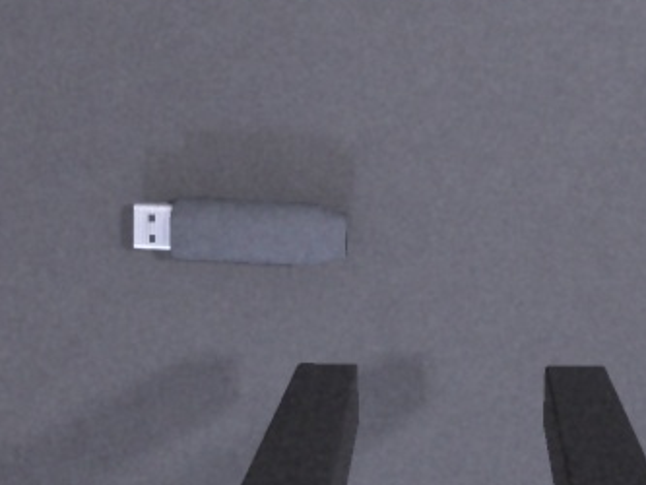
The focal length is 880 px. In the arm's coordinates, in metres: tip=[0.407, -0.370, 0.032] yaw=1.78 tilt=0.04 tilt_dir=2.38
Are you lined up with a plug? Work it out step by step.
Plug: at (241, 229)
Going straight down, the gripper lands at: (444, 299)
Offset right in the image ~ -0.034 m
Offset up in the image ~ 0.016 m
Image right, in the arm's axes = (cos(yaw), sin(yaw)) = (cos(1.78), sin(1.78)) = (-0.208, 0.978)
Image up, in the arm's axes = (-sin(yaw), cos(yaw)) = (-0.978, -0.208)
Move = offset right * image right + offset up * image up = -0.034 * (-0.208, 0.978) + 0.016 * (-0.978, -0.208) = (-0.009, -0.037) m
Goal = tip + move = (0.407, -0.370) + (-0.009, -0.037) = (0.398, -0.407) m
Length of the move = sqrt((-0.009)**2 + (-0.037)**2) = 0.038 m
Lined up (within 0.02 m)? 0.038 >= 0.02, so no
